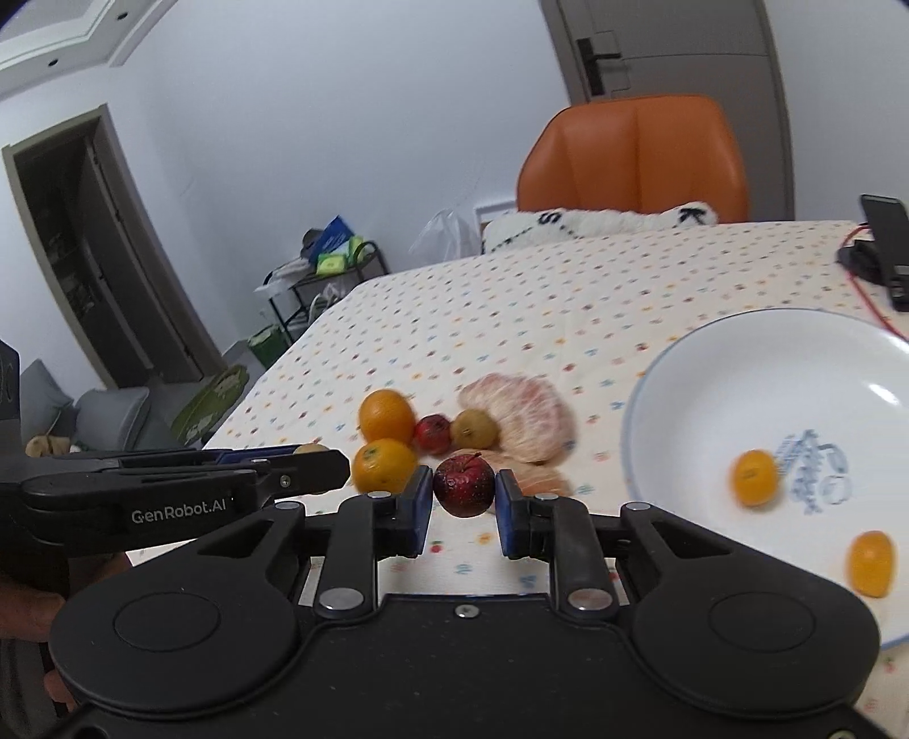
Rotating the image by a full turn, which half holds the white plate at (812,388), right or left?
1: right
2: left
1
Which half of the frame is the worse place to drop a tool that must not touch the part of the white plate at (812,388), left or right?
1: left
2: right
2
